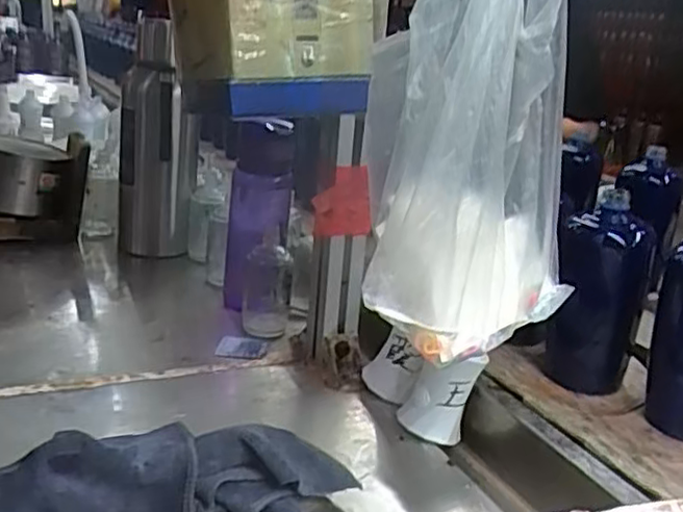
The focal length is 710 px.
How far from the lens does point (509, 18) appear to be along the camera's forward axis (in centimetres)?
41.8

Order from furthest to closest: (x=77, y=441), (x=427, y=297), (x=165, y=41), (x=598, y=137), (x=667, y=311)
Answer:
(x=598, y=137) → (x=165, y=41) → (x=667, y=311) → (x=77, y=441) → (x=427, y=297)

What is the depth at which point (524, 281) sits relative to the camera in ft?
1.64

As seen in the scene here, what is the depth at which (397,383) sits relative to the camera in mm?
683

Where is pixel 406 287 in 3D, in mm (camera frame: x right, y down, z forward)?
(39, 19, 422)

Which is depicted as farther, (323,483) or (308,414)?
(308,414)

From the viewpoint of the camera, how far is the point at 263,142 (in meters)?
0.82

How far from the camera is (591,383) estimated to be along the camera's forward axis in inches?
27.04

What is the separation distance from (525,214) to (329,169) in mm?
239

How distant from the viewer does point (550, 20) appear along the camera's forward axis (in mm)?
446

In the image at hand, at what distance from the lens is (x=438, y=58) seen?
17.21 inches

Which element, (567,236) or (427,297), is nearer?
(427,297)

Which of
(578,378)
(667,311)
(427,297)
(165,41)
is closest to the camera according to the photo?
(427,297)

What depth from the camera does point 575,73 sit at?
1.97 meters

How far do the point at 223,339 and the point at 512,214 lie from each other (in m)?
0.40

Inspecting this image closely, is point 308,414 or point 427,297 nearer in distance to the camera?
point 427,297

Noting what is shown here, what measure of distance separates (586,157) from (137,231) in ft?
2.26

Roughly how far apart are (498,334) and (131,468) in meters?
0.27

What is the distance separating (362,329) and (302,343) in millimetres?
82

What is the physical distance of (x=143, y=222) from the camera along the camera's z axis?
1.04 m

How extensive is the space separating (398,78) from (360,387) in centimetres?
34.7

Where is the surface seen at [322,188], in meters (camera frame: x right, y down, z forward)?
(-0.019, -0.065, 0.687)

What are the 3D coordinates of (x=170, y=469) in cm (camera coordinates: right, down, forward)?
(-11.6, 14.5, 48.1)
